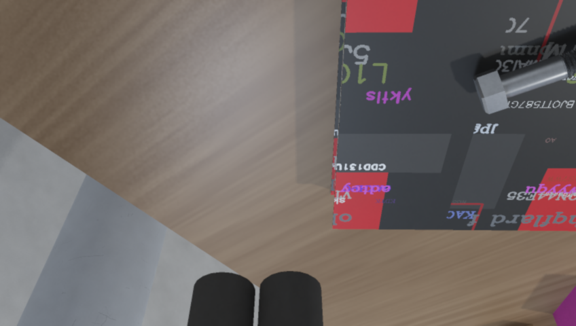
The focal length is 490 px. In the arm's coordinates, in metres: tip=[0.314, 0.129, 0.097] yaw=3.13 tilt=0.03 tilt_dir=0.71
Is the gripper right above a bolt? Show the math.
Bolt: pixel (522, 80)
Going straight down, the gripper lands at: (278, 46)
Gap right in the picture ≈ 0.077 m
Gap up in the picture ≈ 0.005 m, ignoring height (the point only appears below the landing spot because of the viewpoint)
Picture right, in the arm's axes = (cos(yaw), sin(yaw)) = (cos(3.13), sin(3.13)) = (-1.000, 0.012)
Picture up, in the arm's axes = (-sin(yaw), cos(yaw)) = (-0.012, -1.000)
Move = gap right × picture right + gap up × picture up = 0.077 × (-1.000, 0.012) + 0.005 × (-0.012, -1.000) = (-0.077, -0.004) m
Target = tip + move = (0.314, 0.129) + (-0.077, -0.004) = (0.237, 0.125) m
Length of the move = √((-0.077)² + (-0.004)²) = 0.077 m
Lined up (within 0.02 m)? 0.077 ≥ 0.02, so no
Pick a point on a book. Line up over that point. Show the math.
Book: pixel (440, 123)
Going straight down, the gripper lands at: (278, 46)
Gap right in the picture ≈ 0.058 m
Gap up in the picture ≈ -0.020 m
Picture right, in the arm's axes = (cos(yaw), sin(yaw)) = (cos(3.13), sin(3.13)) = (-1.000, 0.012)
Picture up, in the arm's axes = (-sin(yaw), cos(yaw)) = (-0.012, -1.000)
Move = gap right × picture right + gap up × picture up = 0.058 × (-1.000, 0.012) + (-0.020) × (-0.012, -1.000) = (-0.058, 0.021) m
Target = tip + move = (0.314, 0.129) + (-0.058, 0.021) = (0.256, 0.150) m
Length of the move = √((-0.058)² + 0.021²) = 0.062 m
Lined up already (within 0.02 m)? 0.062 ≥ 0.02, so no
